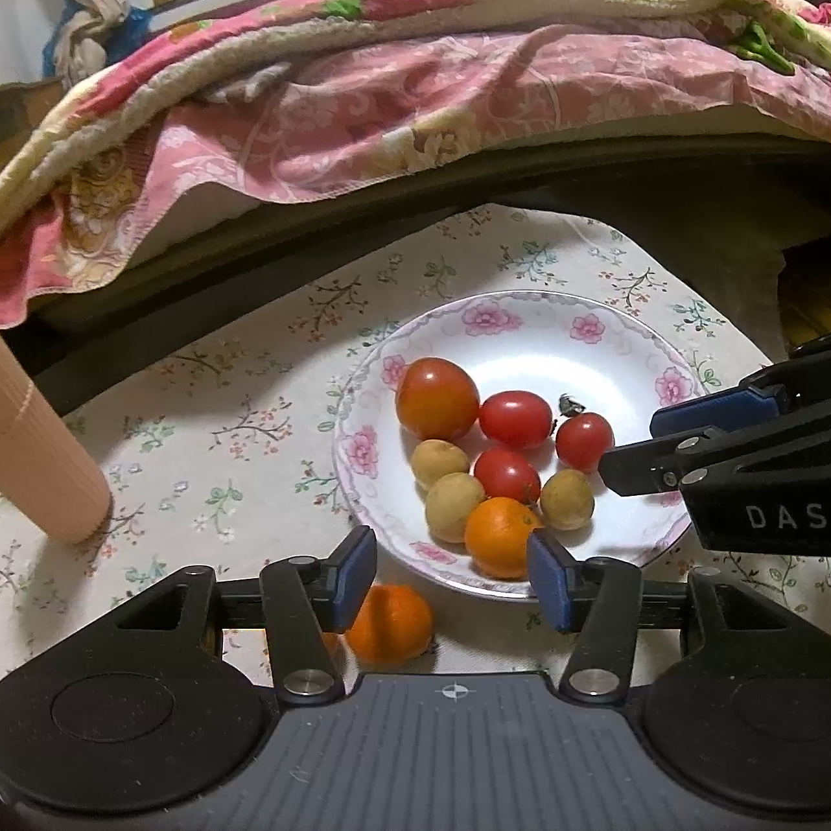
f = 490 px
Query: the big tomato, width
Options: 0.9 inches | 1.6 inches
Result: 1.6 inches
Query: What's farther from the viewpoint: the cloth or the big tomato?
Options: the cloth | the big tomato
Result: the cloth
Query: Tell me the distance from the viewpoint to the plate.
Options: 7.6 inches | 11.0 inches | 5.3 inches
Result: 11.0 inches
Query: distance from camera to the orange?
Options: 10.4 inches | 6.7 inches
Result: 6.7 inches
